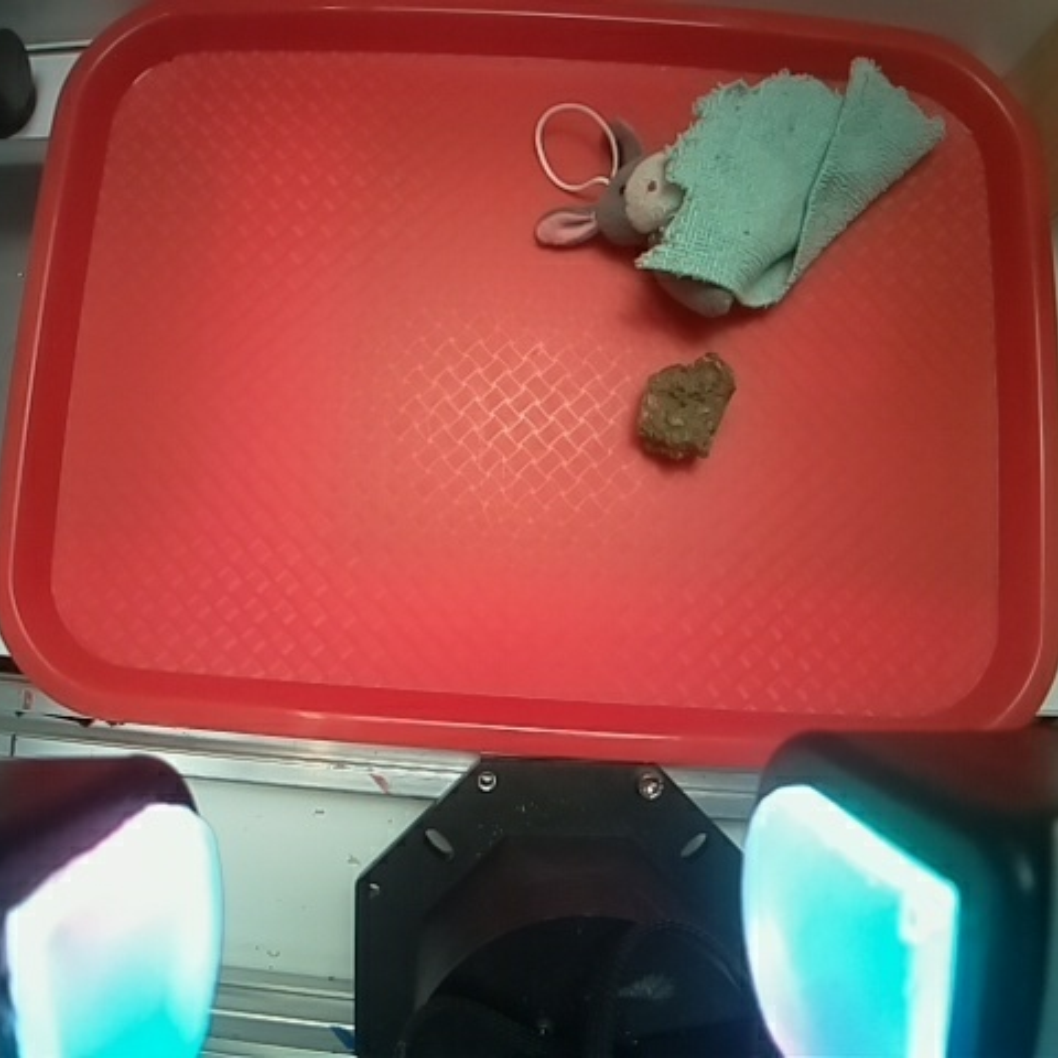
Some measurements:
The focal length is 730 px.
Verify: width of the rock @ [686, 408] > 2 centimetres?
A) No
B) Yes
B
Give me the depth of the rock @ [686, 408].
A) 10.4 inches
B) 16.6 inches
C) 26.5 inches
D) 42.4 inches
A
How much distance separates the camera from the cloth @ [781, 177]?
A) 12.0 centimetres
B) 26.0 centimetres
B
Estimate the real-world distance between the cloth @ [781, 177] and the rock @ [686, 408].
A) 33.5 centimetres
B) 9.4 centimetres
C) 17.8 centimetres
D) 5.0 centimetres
B
